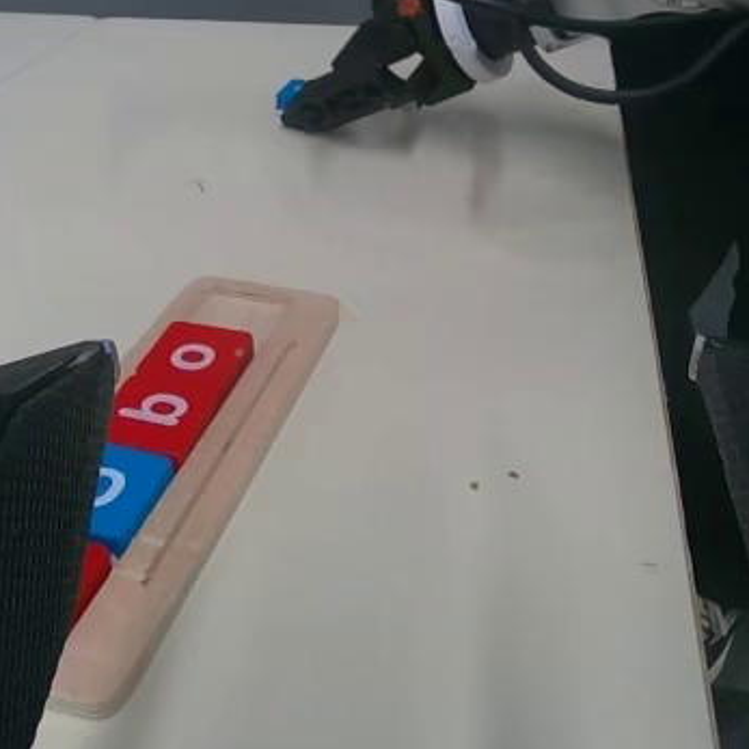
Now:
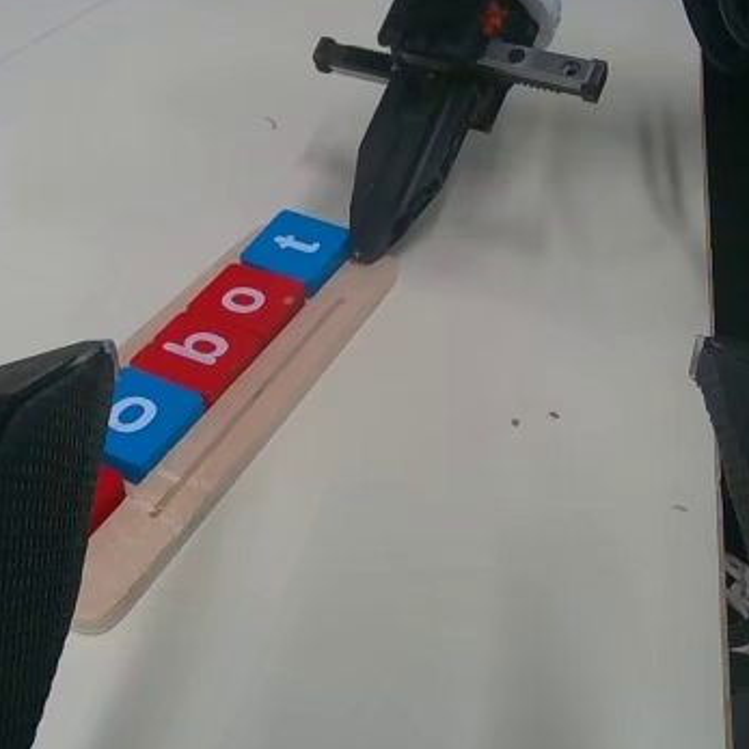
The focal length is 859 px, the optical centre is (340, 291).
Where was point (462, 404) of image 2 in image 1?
[431, 447]
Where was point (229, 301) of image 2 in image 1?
[179, 359]
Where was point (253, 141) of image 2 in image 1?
[190, 200]
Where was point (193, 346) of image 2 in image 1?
[151, 409]
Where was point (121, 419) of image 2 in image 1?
hidden
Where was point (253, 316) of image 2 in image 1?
[206, 372]
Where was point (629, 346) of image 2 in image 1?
[583, 379]
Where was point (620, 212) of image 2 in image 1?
[557, 251]
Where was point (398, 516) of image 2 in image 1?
[381, 565]
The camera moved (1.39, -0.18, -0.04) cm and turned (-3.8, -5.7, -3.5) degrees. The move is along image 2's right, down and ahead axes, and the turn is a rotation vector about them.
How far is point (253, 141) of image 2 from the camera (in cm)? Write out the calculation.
Same point in image 1: (190, 200)
Lens distortion: small
With the camera's turn undone = (190, 200) rotated by (3.8, 5.7, 3.5) degrees = (283, 137)
Parallax in x = 283 - 253 = 30 px
Pixels from centre = 283 - 340 = -57 px
Depth = (focal length × move right - pixels from centre × move ahead) / parallax = (859 × 1.39 - (-57) × (-0.04)) / 30 = (1194.01 - 2.28) / 30 = 1191.73 / 30 = 39.7 cm
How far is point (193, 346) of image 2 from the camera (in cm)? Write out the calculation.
Same point in image 1: (151, 409)
Lens distortion: small
With the camera's turn undone = (151, 409) rotated by (3.8, 5.7, 3.5) degrees = (235, 341)
Parallax in x = 235 - 193 = 42 px
Pixels from centre = 235 - 340 = -105 px
Depth = (focal length × move right - pixels from centre × move ahead) / parallax = (859 × 1.39 - (-105) × (-0.04)) / 42 = (1194.01 - 4.2) / 42 = 1189.81 / 42 = 28.3 cm
